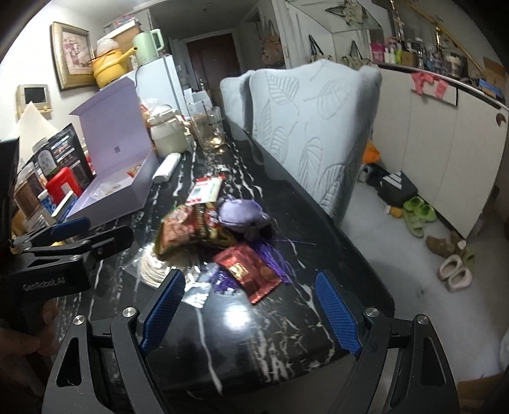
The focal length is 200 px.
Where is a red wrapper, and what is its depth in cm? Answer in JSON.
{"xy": [248, 271], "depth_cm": 19.6}
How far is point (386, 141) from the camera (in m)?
1.267
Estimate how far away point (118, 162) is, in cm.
48.3
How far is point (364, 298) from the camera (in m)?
0.157
